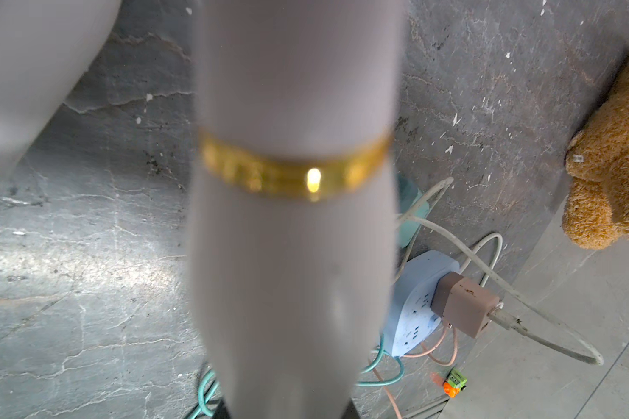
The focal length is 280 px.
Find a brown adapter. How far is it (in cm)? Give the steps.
Pixel: (463, 303)
Endpoints: (450, 323), (475, 282)
Apparent size = √((475 - 450)² + (323 - 282)²) = 48 px
Actual size ≈ 4.3 cm
Depth = focal length × actual size / apparent size = 280 × 4.3 / 48 = 25.1 cm
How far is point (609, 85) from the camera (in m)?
0.443
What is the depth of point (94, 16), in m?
0.085
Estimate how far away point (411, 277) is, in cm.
26.9
